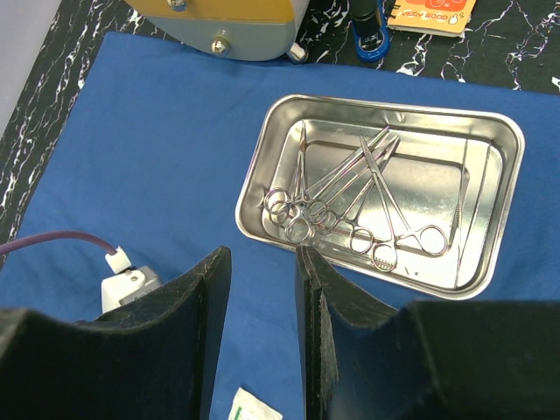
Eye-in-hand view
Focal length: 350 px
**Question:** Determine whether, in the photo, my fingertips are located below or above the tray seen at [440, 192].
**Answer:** Below.

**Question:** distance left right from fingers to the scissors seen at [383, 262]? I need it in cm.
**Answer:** right 10.9

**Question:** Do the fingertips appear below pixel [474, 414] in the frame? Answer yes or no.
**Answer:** No.

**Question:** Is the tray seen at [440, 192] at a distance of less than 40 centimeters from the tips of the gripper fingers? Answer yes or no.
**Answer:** Yes.

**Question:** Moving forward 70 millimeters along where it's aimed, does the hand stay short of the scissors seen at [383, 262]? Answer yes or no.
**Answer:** Yes.

